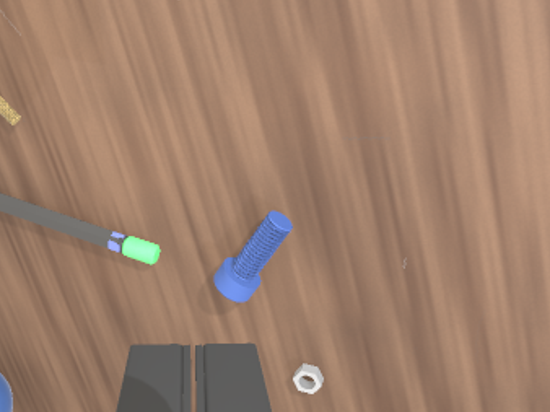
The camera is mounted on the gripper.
The bolt at pixel column 248, row 264 - right of the hand or not?
yep
How much farther forward along the gripper's axis is the nut at pixel column 305, row 383 than the fingertips? Roughly is fine.
4 inches
Still short of the pencil at pixel column 30, row 212 after the jaws advance 9 inches straight ahead?
nope
Checking alignment with the nut at pixel column 305, row 383: does the arm go left or right?
right
Tool tip moves 3 inches along its heading. Still short of the bolt at pixel column 248, row 264 afterwards?
yep
